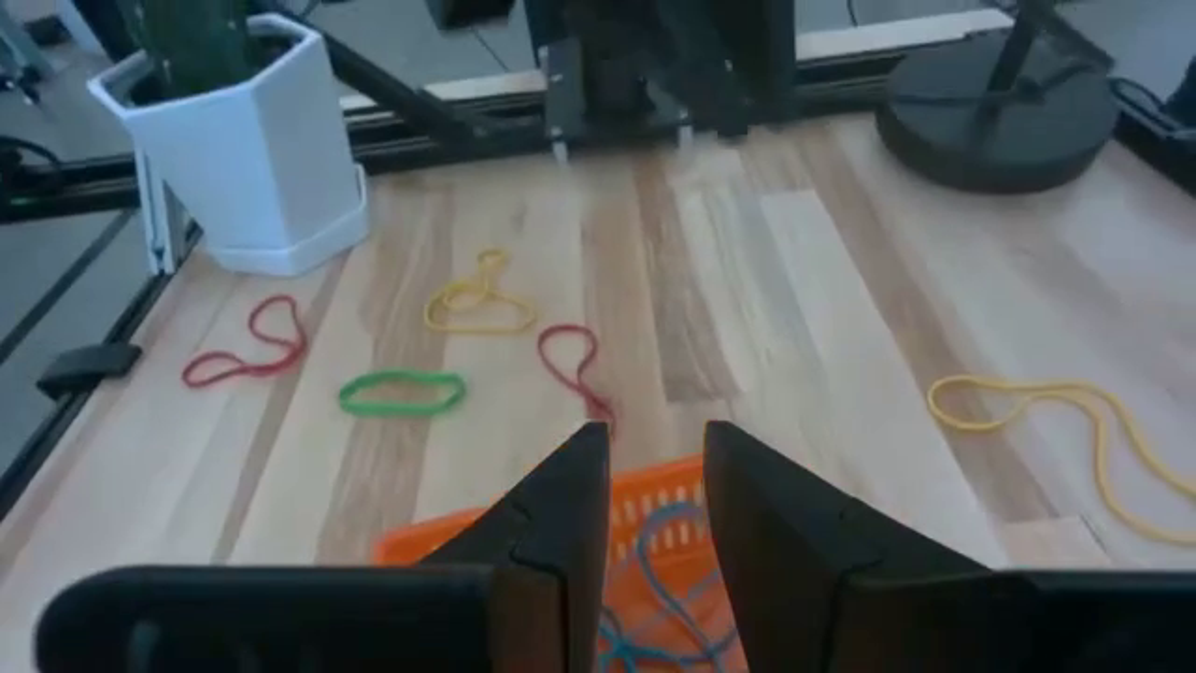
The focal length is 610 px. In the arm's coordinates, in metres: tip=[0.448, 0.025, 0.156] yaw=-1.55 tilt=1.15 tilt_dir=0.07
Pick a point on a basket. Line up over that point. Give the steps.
Basket: at (666, 485)
Going straight down, the gripper lands: below the image
Gap right in the image ~ 0.003 m
Gap up in the image ~ 0.065 m
Image right, in the arm's axes = (cos(yaw), sin(yaw)) = (cos(-1.55), sin(-1.55)) = (0.021, -1.000)
Image up, in the arm's axes = (-sin(yaw), cos(yaw)) = (1.000, 0.021)
Move = gap right * image right + gap up * image up = 0.003 * (0.021, -1.000) + 0.065 * (1.000, 0.021) = (0.065, -0.002) m
Goal = tip + move = (0.448, 0.025) + (0.065, -0.002) = (0.513, 0.023) m
Distance to move = sqrt(0.065**2 + (-0.002)**2) = 0.065 m
Already lined up (within 0.02 m)? 0.065 >= 0.02, so no
